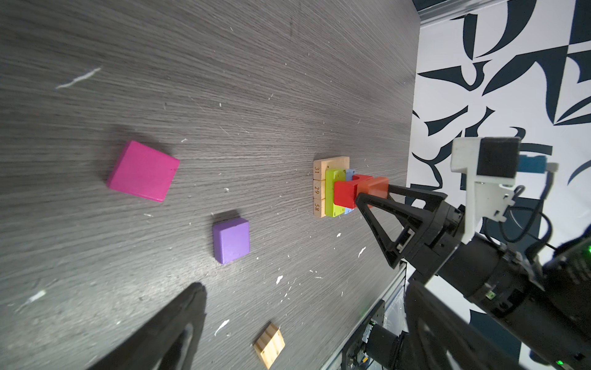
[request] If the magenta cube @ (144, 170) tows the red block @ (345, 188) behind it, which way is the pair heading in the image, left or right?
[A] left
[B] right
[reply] [A] left
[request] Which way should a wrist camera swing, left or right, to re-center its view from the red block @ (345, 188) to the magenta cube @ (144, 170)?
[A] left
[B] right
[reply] [A] left
